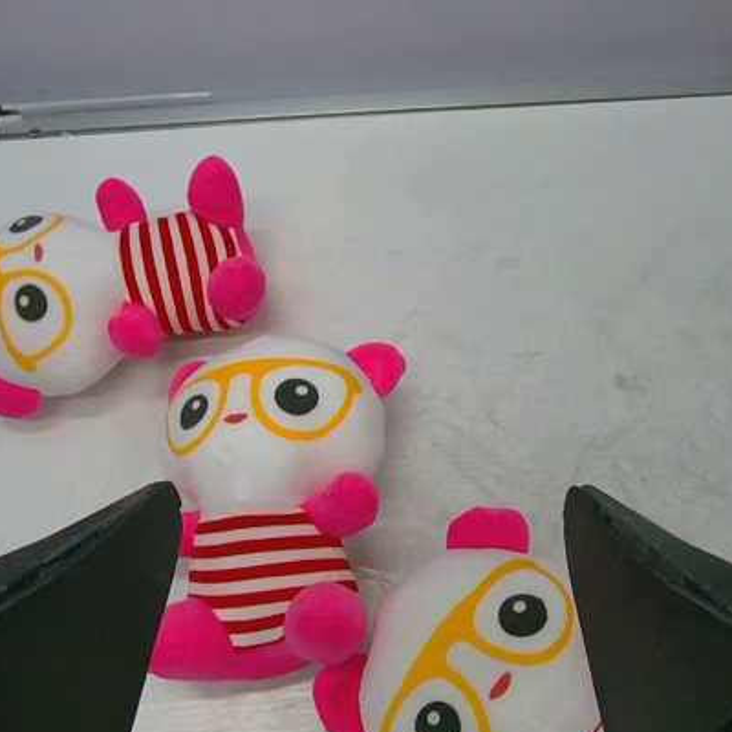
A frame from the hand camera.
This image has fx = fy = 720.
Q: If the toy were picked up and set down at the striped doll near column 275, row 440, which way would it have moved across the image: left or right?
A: Right.
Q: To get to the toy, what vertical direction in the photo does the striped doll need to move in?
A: Up.
